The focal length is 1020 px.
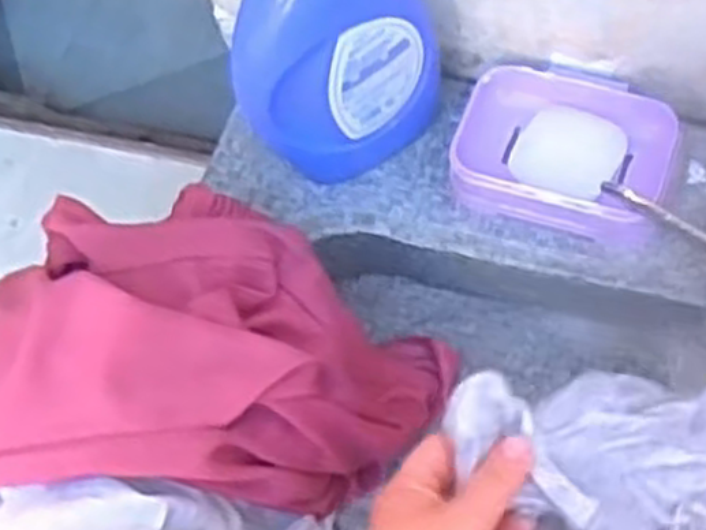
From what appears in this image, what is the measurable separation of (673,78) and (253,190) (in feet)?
0.836

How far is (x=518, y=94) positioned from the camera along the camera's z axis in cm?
59.3

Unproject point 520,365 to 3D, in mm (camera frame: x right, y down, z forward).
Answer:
(103, 62, 627)

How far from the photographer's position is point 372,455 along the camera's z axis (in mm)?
563

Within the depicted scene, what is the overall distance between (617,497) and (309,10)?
27.7 cm

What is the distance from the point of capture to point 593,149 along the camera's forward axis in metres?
0.585

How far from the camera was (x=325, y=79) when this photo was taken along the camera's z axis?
53.3 centimetres

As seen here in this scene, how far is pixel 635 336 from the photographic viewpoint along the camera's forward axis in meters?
0.602

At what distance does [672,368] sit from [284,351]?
0.749 feet

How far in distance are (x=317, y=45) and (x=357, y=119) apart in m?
0.060

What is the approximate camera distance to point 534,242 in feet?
1.894

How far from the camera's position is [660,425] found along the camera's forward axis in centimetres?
48.5

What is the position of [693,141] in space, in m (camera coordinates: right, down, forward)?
(0.200, -0.073, 0.581)

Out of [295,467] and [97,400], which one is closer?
[97,400]

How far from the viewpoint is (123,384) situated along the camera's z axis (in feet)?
1.618

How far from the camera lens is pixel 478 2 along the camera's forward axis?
1.842ft

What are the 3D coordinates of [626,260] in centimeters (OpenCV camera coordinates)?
(15.3, -0.2, 56.1)

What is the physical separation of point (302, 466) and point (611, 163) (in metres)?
0.239

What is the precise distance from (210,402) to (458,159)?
0.186 metres
